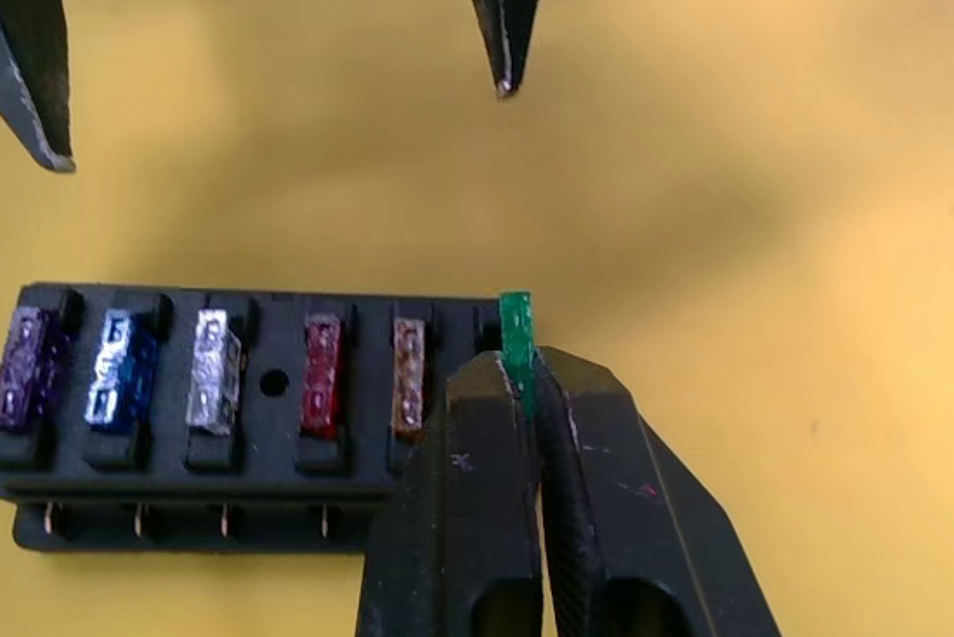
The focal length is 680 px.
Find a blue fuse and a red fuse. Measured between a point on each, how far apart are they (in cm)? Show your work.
Blue fuse: at (120, 389), depth ≈ 11.8 cm
Red fuse: at (321, 325), depth ≈ 12.7 cm
Offset in the image plane ≈ 3.5 cm
Depth offset = 12.7 - 11.8 = 0.9 cm
Straight-line distance = √(offset in the image plane² + depth offset²) = √(3.5² + 0.9²) = 3.6 cm
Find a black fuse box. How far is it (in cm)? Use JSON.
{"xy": [163, 485], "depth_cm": 11.9}
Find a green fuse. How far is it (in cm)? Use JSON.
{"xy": [517, 334], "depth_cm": 9.6}
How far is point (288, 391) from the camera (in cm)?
12.7
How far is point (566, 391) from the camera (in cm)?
7.8
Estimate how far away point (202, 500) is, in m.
0.123
